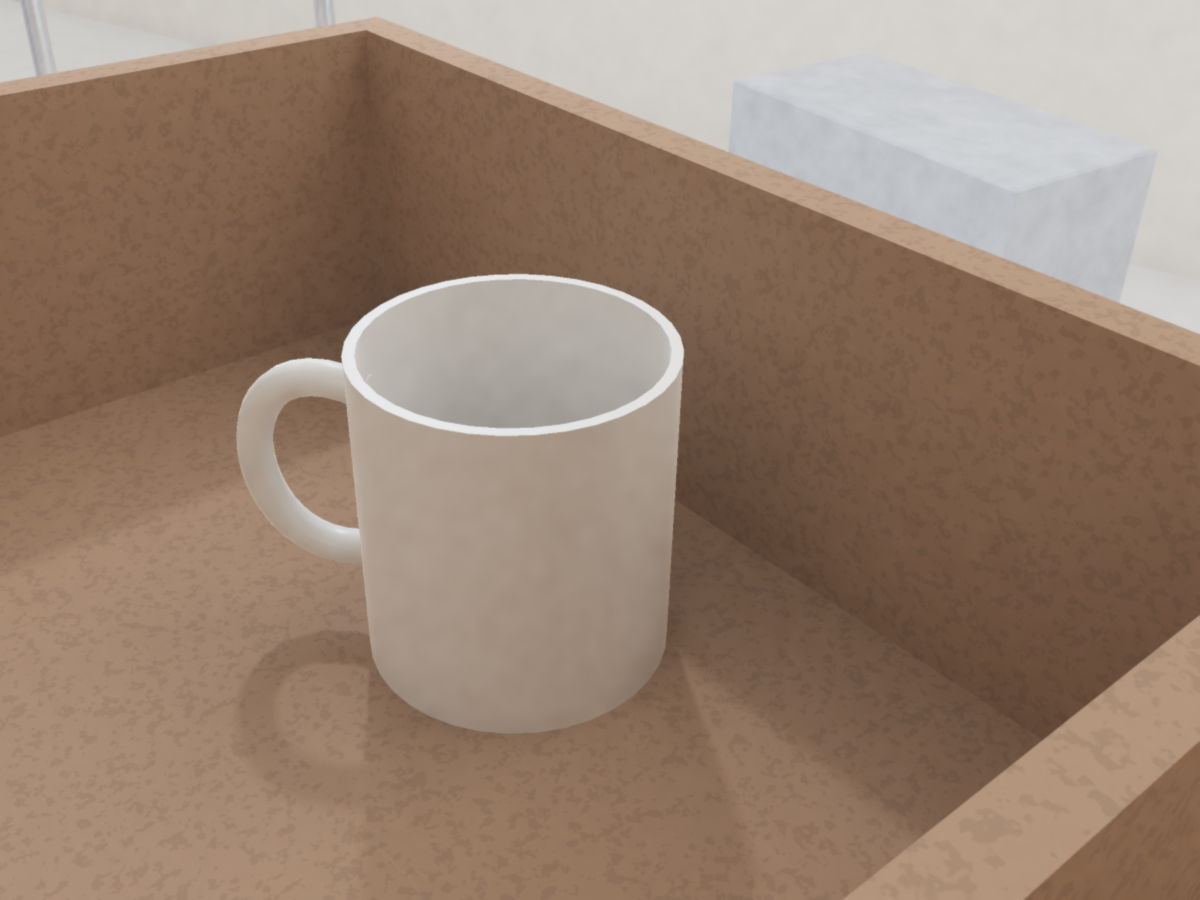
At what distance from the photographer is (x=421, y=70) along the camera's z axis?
0.46 meters

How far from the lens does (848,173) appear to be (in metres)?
1.90

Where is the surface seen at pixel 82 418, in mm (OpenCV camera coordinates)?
(-188, -11, 468)

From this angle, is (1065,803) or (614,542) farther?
(614,542)

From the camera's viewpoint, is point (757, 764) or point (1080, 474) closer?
point (1080, 474)

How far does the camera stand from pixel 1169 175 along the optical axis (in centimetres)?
246.8

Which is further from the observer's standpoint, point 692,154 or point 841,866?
point 692,154

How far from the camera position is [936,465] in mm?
337

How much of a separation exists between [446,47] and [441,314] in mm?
152

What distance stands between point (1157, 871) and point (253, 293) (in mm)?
393

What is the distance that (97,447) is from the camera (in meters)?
0.45

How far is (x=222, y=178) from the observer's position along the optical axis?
0.47 metres

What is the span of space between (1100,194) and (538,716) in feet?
5.42

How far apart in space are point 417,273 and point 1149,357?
30.7 centimetres

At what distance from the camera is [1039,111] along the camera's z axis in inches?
76.18

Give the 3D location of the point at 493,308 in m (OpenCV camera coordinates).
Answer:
(-0.030, -0.040, 0.363)

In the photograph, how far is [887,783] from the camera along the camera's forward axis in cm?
32.7
